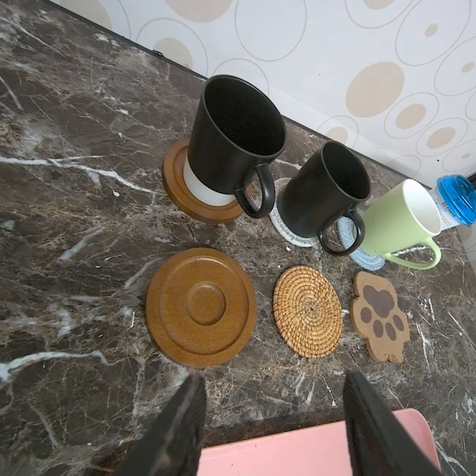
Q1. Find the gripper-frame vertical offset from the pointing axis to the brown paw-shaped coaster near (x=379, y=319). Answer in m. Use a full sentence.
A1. In the gripper's own frame, the vertical correction needed to align with the brown paw-shaped coaster near (x=379, y=319) is 0.185 m down.

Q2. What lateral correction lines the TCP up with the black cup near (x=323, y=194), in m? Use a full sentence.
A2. Centering the tool tip on the black cup near (x=323, y=194) calls for a sideways translation of 0.060 m to the right.

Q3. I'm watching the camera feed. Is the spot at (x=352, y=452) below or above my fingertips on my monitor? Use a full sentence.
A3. In the picture, the spot at (x=352, y=452) is below the fingertips.

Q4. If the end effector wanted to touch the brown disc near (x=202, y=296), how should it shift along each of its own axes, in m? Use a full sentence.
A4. The hand-frame displacement from the fingertips to the brown disc near (x=202, y=296) is 0.069 m to the left, 0.080 m down and 0.154 m forward.

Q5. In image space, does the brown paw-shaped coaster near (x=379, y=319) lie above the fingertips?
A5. Yes.

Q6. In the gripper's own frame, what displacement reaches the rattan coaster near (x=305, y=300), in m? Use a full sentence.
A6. Measured from the fingertips in the end effector's frame, the rattan coaster near (x=305, y=300) lies 0.042 m to the right, 0.127 m down and 0.205 m forward.

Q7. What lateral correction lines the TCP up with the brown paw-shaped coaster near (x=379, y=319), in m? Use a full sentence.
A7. Centering the tool tip on the brown paw-shaped coaster near (x=379, y=319) calls for a sideways translation of 0.156 m to the right.

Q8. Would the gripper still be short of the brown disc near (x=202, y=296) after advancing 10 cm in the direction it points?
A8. Yes

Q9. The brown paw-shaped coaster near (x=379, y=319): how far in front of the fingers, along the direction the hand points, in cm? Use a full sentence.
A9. The approach depth from the fingertips to the brown paw-shaped coaster near (x=379, y=319) is about 23.4 cm.

